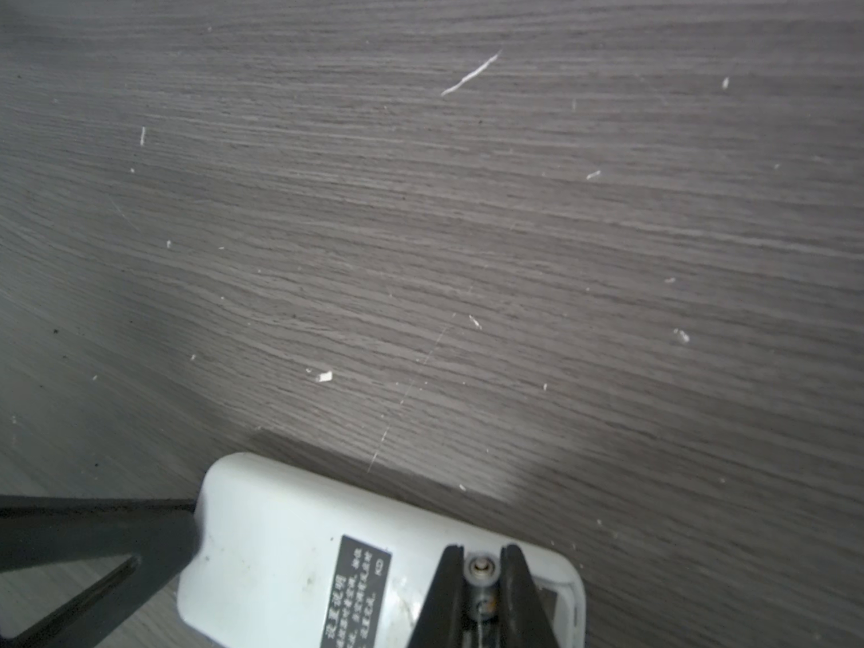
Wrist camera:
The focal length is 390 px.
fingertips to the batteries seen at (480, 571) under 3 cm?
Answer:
yes
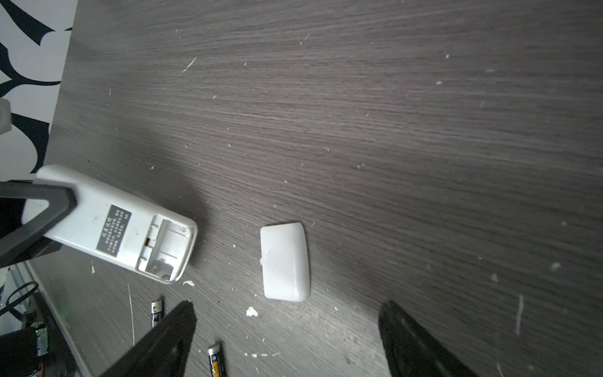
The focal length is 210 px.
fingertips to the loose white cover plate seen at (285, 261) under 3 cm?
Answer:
no
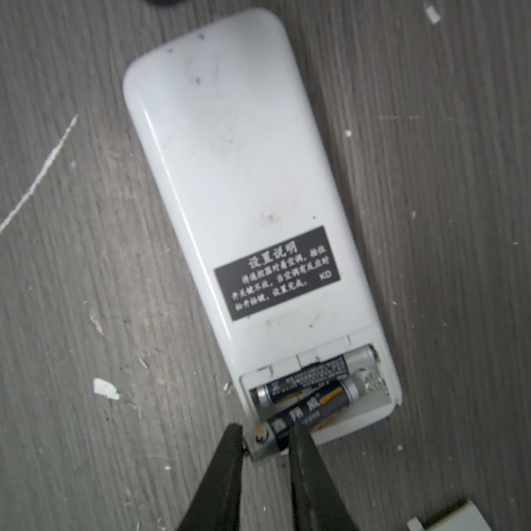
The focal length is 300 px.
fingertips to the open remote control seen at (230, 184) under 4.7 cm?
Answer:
no
